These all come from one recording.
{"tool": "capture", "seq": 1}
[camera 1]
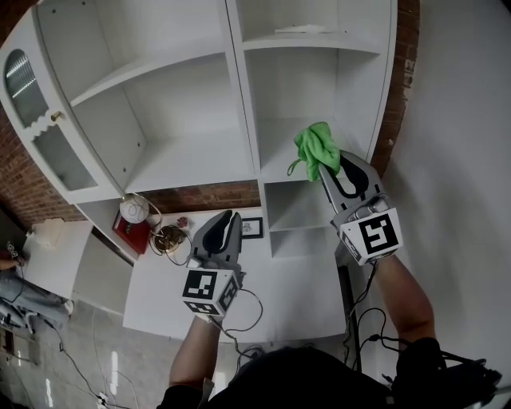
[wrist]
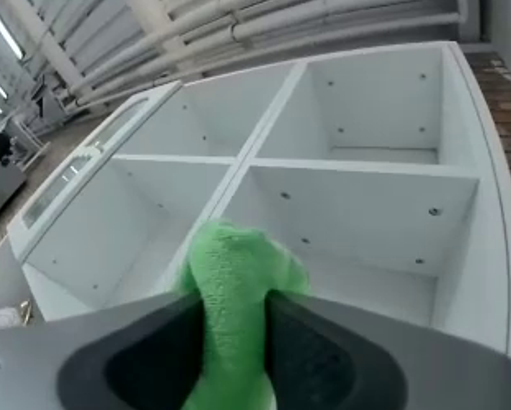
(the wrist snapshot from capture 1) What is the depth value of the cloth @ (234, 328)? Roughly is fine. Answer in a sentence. Relative to the camera, the cloth @ (234, 328) sits at a depth of 102 millimetres.
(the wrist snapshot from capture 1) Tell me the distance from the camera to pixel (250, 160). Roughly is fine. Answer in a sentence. Pixel (250, 160) has a depth from the camera of 329 millimetres.
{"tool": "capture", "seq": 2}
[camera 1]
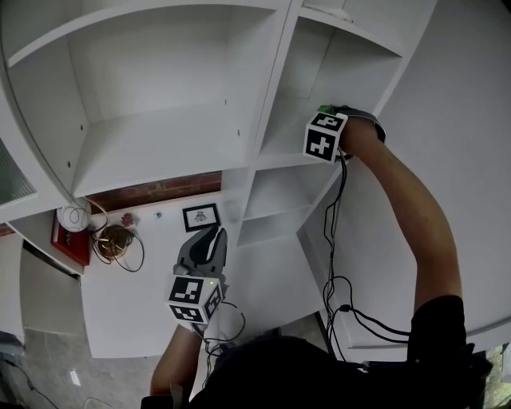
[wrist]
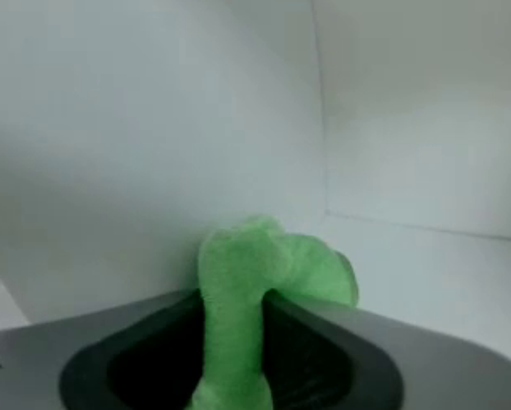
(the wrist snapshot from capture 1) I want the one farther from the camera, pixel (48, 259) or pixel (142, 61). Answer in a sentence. Out of pixel (48, 259) and pixel (142, 61), the one further from the camera is pixel (142, 61).
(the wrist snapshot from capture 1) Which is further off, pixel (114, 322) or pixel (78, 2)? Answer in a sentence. Comparing pixel (114, 322) with pixel (78, 2), the object at greater depth is pixel (78, 2).
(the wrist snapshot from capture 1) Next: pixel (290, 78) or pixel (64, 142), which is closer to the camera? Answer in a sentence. Looking at pixel (290, 78) and pixel (64, 142), the camera sits closer to pixel (290, 78).
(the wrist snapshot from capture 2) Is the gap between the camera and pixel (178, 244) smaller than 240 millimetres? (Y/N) Y
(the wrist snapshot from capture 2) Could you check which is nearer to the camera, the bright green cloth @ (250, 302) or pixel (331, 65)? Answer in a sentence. Of pixel (331, 65) and the bright green cloth @ (250, 302), the one nearer the lens is the bright green cloth @ (250, 302).
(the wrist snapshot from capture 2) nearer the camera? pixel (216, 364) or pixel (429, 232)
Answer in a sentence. From the camera's viewpoint, the closer of pixel (216, 364) and pixel (429, 232) is pixel (216, 364).
